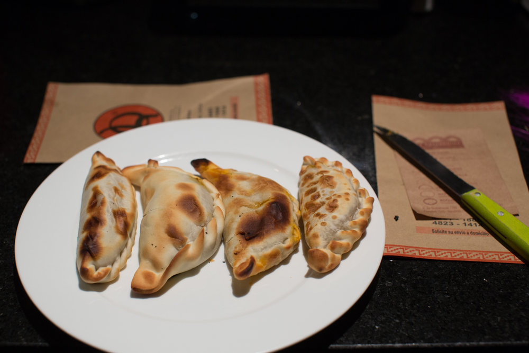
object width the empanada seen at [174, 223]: 0.06 m
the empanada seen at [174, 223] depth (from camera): 0.40 m
